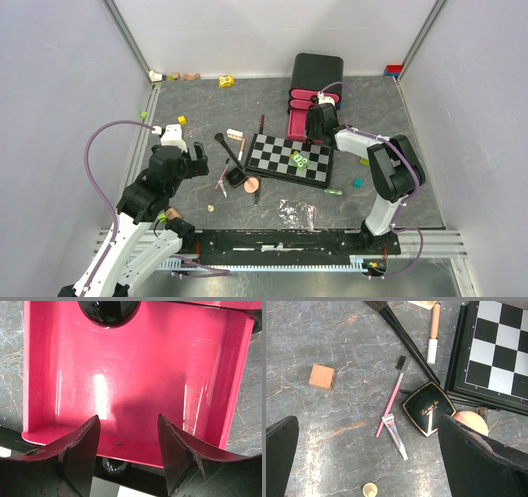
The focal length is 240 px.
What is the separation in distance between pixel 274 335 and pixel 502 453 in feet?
1.201

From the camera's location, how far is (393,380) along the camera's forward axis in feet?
1.248

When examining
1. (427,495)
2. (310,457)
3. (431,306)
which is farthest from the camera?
(431,306)

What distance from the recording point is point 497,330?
15.15 inches

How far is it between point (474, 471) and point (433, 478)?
28.6 cm

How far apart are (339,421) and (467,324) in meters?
0.241

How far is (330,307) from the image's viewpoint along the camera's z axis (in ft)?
1.234

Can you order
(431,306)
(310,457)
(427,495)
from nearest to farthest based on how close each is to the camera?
(310,457), (427,495), (431,306)

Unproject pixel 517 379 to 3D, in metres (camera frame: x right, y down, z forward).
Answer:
(0.177, -0.030, 0.379)

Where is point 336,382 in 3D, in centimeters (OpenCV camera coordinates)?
(-9.3, -2.5, 36.3)

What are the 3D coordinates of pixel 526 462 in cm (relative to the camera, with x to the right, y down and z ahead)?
(4.1, 2.0, 8.3)

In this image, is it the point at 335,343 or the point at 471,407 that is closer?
the point at 335,343

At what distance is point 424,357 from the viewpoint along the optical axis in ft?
1.297

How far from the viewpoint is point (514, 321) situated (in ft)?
1.288

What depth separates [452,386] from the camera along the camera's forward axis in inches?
14.78

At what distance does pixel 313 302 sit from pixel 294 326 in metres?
0.050

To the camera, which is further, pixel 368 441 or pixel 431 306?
pixel 431 306

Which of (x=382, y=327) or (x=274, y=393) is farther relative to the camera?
(x=382, y=327)

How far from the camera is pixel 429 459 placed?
0.376 metres

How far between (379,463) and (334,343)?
0.197m

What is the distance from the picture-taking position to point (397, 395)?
0.378m

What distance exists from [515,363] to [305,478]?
35.3cm

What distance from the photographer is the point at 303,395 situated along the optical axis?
35.0 cm
